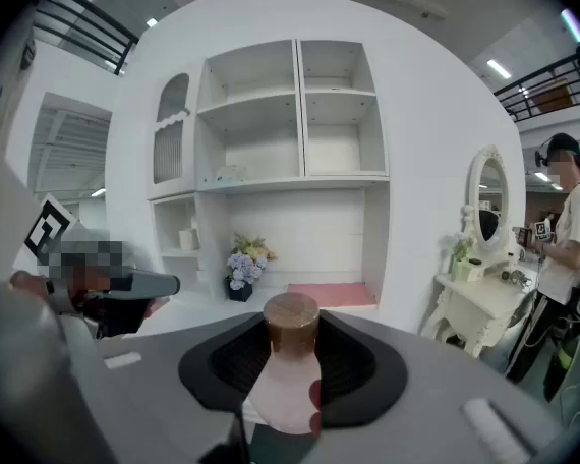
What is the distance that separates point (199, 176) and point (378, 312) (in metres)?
0.91

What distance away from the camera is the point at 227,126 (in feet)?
2.07

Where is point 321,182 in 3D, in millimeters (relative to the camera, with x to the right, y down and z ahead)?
(111, -180, 540)

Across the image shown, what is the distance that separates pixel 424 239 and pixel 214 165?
1.17 metres

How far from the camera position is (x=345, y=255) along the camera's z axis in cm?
76.7

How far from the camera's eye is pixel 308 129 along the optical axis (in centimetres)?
68.5

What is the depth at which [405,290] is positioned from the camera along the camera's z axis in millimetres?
755

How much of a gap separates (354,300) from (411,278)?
0.46 m

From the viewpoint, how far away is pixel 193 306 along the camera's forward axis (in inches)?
24.97

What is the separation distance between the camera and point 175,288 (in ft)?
0.48

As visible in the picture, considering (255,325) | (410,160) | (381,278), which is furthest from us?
(410,160)

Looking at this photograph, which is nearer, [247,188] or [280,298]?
[280,298]

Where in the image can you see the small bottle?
(290, 373)

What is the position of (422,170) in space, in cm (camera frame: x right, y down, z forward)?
(71.8, -34.8, 64.6)

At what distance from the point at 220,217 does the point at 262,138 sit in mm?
439

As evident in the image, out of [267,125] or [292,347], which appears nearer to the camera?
[292,347]

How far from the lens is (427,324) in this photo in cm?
72.7

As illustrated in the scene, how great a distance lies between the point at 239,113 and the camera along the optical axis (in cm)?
54.1
